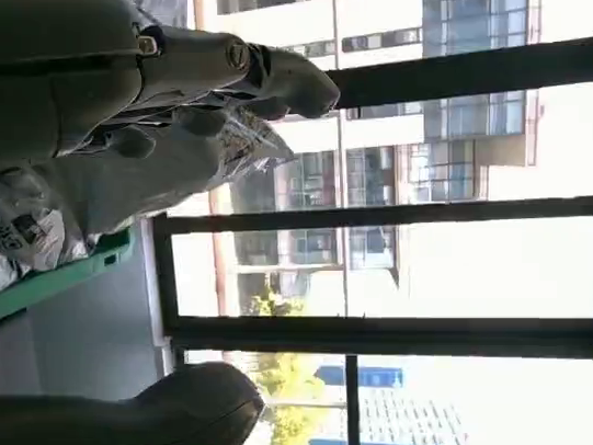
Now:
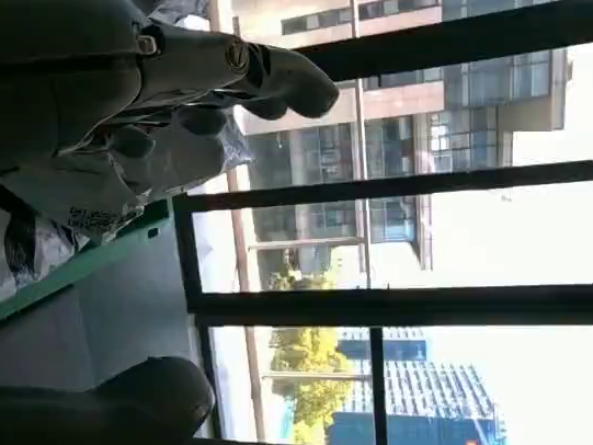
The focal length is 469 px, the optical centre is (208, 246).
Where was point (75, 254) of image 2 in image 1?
[17, 281]
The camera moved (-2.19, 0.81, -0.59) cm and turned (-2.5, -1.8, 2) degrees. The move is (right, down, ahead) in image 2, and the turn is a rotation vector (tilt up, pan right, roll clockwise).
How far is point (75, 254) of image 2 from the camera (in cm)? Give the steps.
In image 1: (17, 281)
Lens distortion: small
Without the rotation = (17, 281) rotated by (2.5, 1.8, -2) degrees = (35, 266)
Parallax in x = 35 − 75 = -40 px
Pixels from centre = 35 − 208 = -173 px
Depth = (focal length × move right − pixels from centre × move ahead) ÷ parallax = (469 × (-2.19) − (-173) × (-0.59)) ÷ (-40) = (-1027.11 − 102.07) ÷ (-40) = -1129.18 ÷ (-40) = 28.2 cm
